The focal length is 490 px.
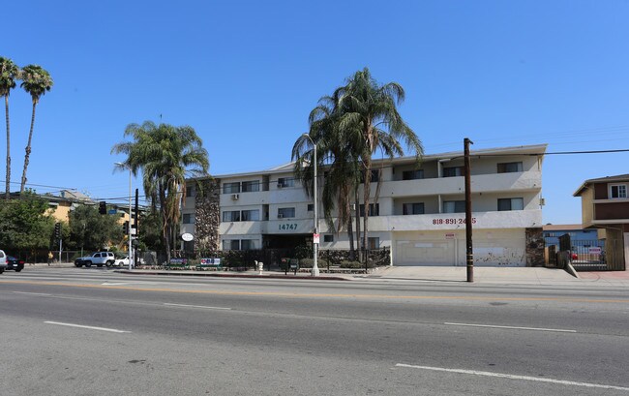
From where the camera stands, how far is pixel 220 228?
4697 centimetres

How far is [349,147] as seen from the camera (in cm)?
3566

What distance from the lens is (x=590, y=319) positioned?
9977 millimetres

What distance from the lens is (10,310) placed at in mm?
12891

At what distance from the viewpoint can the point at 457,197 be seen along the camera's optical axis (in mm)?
38469

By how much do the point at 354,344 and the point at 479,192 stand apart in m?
31.4

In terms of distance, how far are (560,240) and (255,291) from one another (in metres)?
27.1

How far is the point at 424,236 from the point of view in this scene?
3888 cm

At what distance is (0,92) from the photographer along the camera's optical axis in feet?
183

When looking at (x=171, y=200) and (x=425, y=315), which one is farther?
(x=171, y=200)

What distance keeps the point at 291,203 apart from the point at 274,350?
119ft

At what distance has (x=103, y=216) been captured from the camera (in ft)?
207

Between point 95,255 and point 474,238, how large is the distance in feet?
128

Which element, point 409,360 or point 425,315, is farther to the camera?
point 425,315

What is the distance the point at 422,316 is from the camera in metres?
10.8

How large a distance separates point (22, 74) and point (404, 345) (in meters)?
62.4

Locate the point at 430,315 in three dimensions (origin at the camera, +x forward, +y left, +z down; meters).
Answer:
(10.90, -2.58, 2.61)

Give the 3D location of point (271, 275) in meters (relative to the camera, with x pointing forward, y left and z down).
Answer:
(31.03, 2.73, 4.91)

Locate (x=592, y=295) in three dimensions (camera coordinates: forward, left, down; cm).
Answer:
(1523, -866, 304)

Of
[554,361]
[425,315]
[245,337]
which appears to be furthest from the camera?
[425,315]

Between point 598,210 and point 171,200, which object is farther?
point 171,200

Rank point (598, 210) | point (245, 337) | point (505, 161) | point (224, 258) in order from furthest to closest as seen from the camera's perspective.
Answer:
point (224, 258) → point (505, 161) → point (598, 210) → point (245, 337)

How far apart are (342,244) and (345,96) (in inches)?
489
